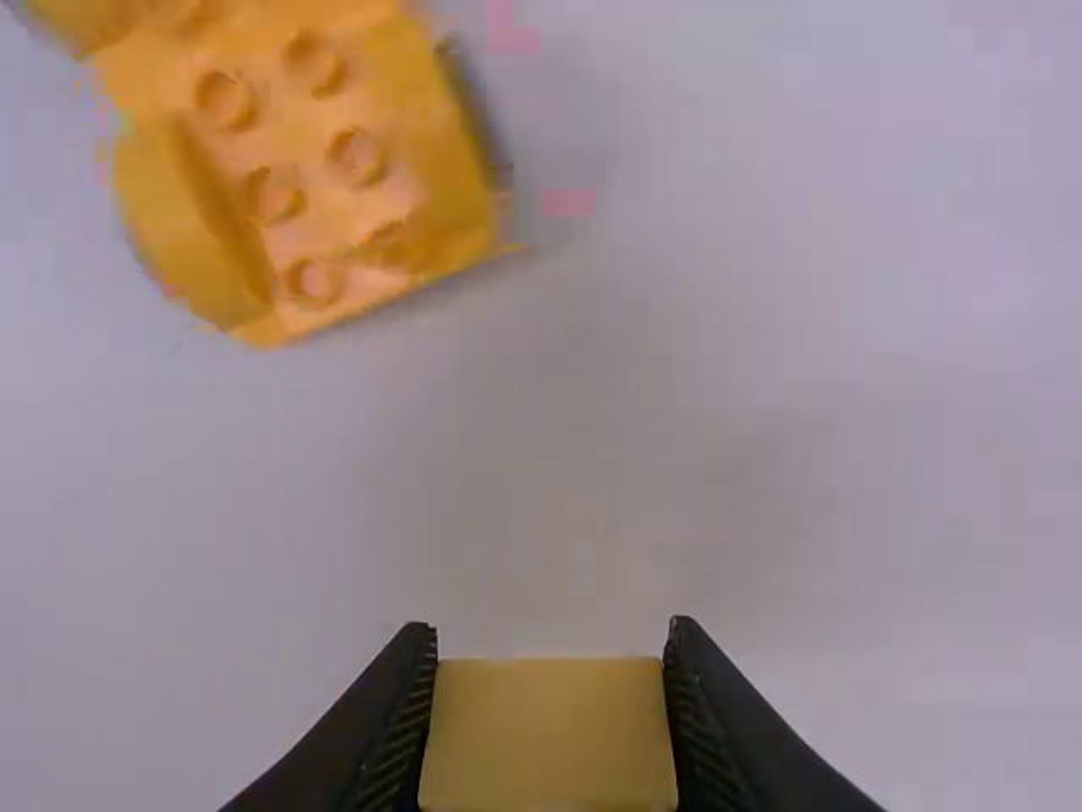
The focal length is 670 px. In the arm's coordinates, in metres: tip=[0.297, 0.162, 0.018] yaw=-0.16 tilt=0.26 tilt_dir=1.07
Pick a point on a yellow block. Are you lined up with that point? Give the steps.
Yellow block: at (546, 735)
Going straight down, the gripper lands at: (547, 657)
Error right in the picture ≈ -0.001 m
Error up in the picture ≈ -0.003 m
Picture right, in the arm's axes = (cos(yaw), sin(yaw)) = (cos(-0.16), sin(-0.16)) = (0.987, -0.159)
Picture up, in the arm's axes = (-sin(yaw), cos(yaw)) = (0.159, 0.987)
Move = error right × picture right + error up × picture up = -0.001 × (0.987, -0.159) + (-0.003) × (0.159, 0.987) = (-0.001, -0.003) m
New position = tip + move = (0.297, 0.162) + (-0.001, -0.003) = (0.296, 0.159) m
Length of the move = √((-0.001)² + (-0.003)²) = 0.003 m
Lined up (within 0.02 m)? 0.003 < 0.02, so yes
